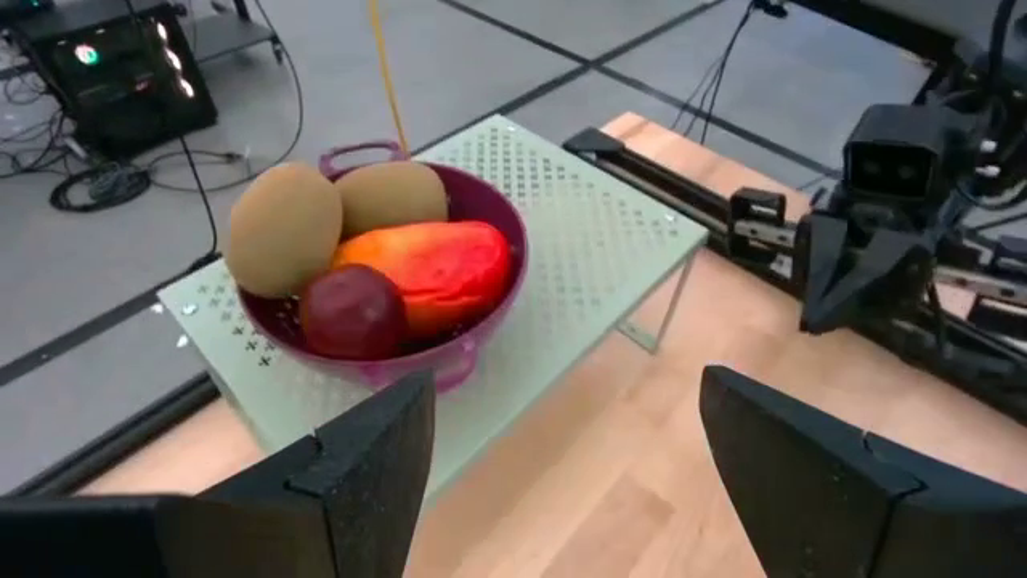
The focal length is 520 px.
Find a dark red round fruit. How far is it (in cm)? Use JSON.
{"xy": [355, 310], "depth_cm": 22.5}
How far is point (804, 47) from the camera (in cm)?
292.4
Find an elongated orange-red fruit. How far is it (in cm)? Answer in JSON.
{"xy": [426, 265], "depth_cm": 26.6}
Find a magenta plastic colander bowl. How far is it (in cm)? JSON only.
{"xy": [456, 363], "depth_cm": 24.7}
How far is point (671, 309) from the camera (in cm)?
45.0
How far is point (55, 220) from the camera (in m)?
1.811
